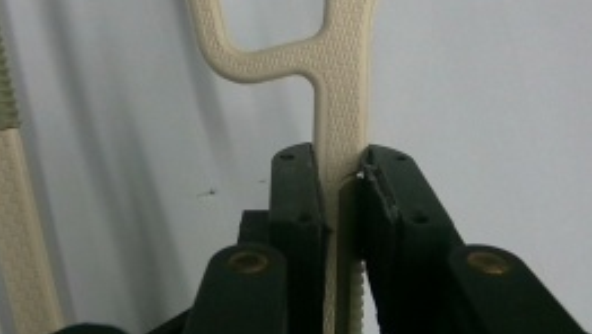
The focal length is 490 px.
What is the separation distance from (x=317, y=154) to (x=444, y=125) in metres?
0.130

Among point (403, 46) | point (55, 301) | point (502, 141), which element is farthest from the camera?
point (502, 141)

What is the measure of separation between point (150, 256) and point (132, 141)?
33 mm

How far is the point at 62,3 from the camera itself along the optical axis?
0.131 meters

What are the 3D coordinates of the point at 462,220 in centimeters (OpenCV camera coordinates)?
(7.1, 2.3, 20.9)

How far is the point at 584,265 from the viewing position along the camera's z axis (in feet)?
0.843

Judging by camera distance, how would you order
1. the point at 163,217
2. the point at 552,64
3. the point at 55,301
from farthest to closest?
the point at 552,64 → the point at 163,217 → the point at 55,301

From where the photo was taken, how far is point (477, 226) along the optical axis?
21.4 centimetres

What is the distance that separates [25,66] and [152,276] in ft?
0.213

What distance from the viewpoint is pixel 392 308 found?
0.246ft

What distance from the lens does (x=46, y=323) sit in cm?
10.7

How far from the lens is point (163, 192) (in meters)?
0.141

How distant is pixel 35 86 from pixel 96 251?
0.150 ft

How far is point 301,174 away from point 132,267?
71 mm

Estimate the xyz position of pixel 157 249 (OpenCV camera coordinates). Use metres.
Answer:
(-0.039, 0.023, 0.139)

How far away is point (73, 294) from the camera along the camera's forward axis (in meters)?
0.123

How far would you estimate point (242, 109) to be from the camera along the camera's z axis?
157 millimetres

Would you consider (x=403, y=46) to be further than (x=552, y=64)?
No

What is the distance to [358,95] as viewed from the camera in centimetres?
9.0

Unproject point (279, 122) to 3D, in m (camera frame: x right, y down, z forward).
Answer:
(-0.006, -0.015, 0.164)

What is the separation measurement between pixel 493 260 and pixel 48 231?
0.104m

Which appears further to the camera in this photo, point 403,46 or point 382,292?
point 403,46

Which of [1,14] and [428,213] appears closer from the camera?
[428,213]
